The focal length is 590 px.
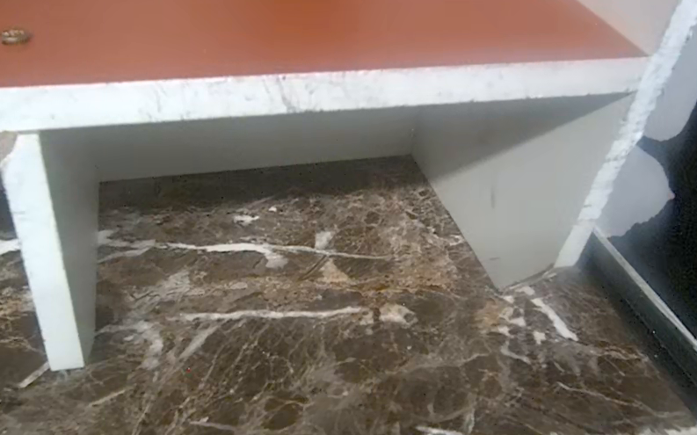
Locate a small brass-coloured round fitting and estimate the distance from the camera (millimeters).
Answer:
(15, 38), 152 millimeters

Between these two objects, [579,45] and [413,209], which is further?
[413,209]

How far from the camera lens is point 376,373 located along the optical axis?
0.244 m

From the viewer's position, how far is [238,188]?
12.63 inches

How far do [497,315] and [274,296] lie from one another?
0.104 m

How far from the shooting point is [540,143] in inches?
10.22

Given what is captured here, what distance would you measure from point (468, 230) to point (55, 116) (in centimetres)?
21.8

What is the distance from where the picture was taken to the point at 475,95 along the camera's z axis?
7.25 inches

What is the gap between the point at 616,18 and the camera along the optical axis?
0.219 m

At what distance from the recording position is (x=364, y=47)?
18.0cm

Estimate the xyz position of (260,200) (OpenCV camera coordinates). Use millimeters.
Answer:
(-48, -7, 317)

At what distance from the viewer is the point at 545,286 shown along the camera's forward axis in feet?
0.980

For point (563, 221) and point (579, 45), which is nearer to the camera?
point (579, 45)

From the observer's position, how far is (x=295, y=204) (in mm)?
319

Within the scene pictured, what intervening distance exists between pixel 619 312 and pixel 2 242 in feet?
0.969

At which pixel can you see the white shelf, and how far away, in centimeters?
(98, 97), 14.5 centimeters

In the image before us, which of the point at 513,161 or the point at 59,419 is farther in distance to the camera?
the point at 513,161

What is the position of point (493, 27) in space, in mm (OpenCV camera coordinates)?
(46, -57, 203)

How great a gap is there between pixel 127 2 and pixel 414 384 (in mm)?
170
